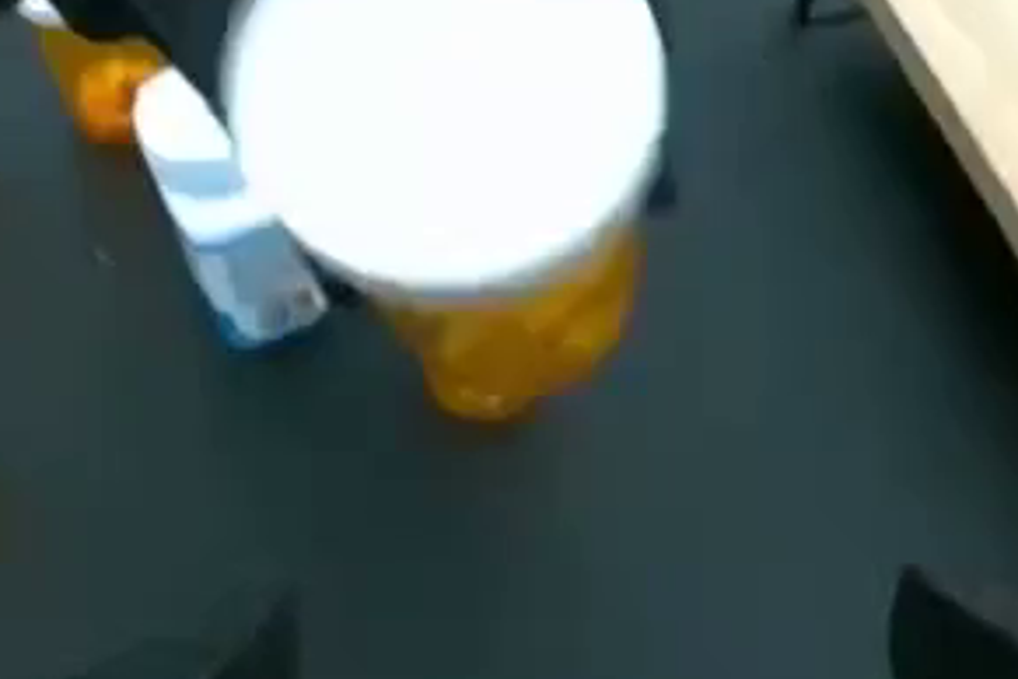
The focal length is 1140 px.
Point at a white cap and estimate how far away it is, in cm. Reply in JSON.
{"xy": [446, 71], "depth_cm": 12.0}
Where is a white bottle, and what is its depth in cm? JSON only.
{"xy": [250, 267], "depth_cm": 34.3}
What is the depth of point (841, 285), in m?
0.386
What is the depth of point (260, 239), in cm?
33.5
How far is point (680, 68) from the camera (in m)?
0.439
